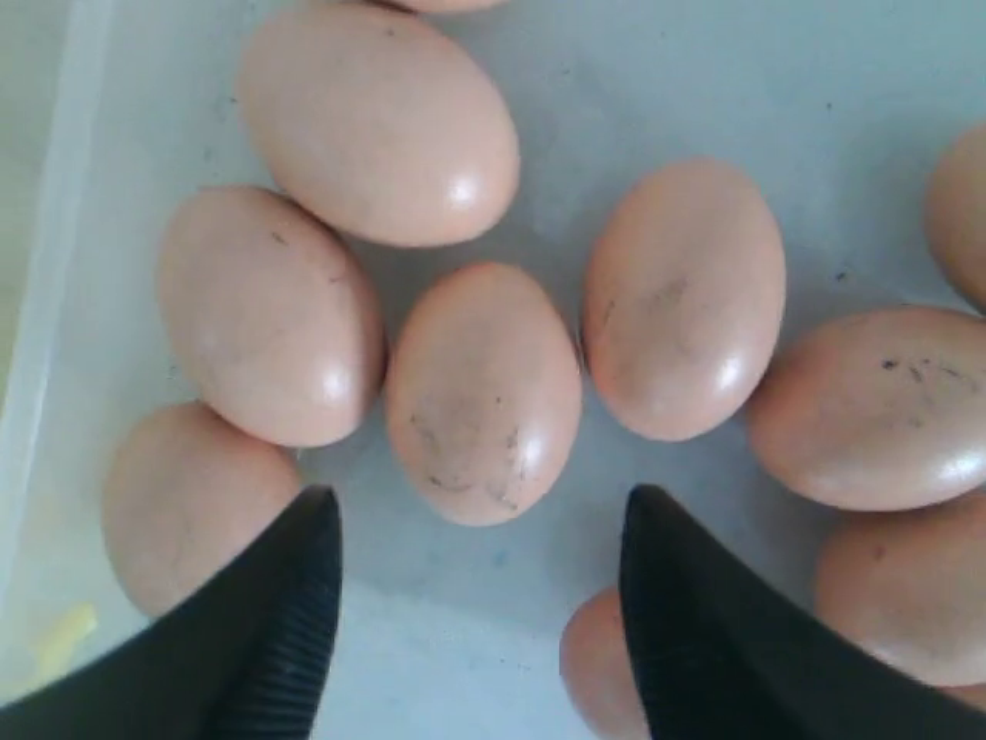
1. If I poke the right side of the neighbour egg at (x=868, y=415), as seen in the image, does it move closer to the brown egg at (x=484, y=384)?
yes
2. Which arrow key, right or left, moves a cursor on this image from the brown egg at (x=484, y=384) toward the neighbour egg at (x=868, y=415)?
right
